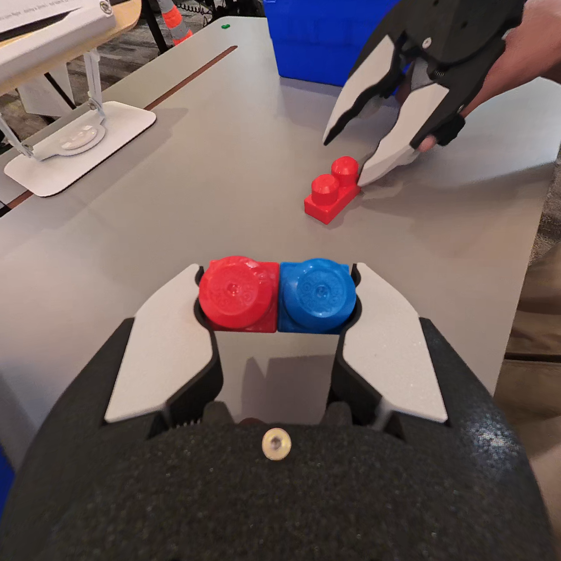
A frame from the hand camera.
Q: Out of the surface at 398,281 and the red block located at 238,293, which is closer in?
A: the red block located at 238,293
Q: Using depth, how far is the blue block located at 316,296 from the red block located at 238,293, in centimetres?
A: 2.8 cm
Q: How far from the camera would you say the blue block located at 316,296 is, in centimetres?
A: 8.5 cm
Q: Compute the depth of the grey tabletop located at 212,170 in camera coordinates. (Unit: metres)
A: 0.321 m
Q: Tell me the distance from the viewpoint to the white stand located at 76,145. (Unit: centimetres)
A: 37.6 cm
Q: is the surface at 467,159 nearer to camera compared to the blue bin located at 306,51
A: yes
